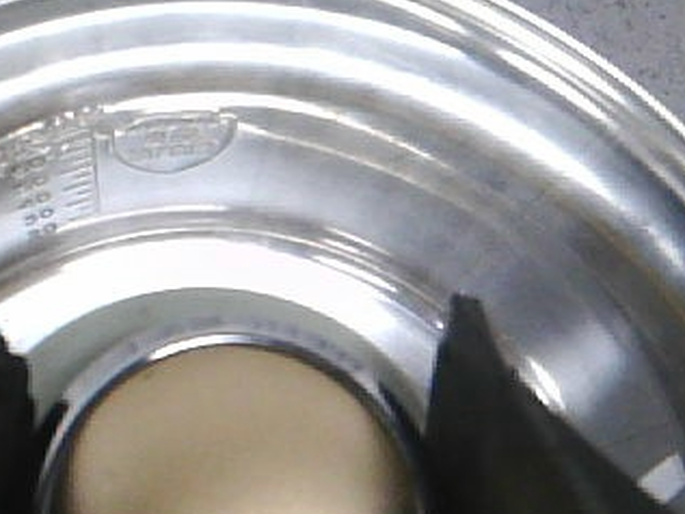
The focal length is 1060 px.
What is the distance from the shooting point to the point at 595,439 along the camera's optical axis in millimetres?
221

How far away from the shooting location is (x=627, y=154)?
0.204m

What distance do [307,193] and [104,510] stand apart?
0.389 feet

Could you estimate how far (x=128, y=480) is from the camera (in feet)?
0.342

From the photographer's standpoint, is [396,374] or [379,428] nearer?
[379,428]

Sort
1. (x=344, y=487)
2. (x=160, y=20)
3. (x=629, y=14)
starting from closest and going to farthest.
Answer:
(x=344, y=487) < (x=160, y=20) < (x=629, y=14)

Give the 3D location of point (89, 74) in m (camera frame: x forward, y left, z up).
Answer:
(0.191, 0.047, 0.034)

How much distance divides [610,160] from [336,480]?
117mm

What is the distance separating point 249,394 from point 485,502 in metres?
0.025

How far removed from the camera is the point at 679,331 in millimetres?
209

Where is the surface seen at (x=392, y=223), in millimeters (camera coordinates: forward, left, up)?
(218, -10, 7)

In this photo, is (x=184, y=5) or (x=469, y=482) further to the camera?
(x=184, y=5)

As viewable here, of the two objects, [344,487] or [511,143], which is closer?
[344,487]

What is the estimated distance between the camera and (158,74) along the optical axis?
7.68 inches

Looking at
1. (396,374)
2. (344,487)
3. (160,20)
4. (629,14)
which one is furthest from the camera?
(629,14)

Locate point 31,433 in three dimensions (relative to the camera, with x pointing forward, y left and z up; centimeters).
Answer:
(11.3, 3.3, -1.9)

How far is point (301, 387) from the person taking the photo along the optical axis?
11.0 centimetres

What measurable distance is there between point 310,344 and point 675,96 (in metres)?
0.308

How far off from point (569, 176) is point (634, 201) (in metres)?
0.012

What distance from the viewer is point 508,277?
21.8 centimetres

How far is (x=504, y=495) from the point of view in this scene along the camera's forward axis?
0.333 feet

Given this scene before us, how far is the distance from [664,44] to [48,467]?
13.37 inches

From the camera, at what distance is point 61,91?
0.191m
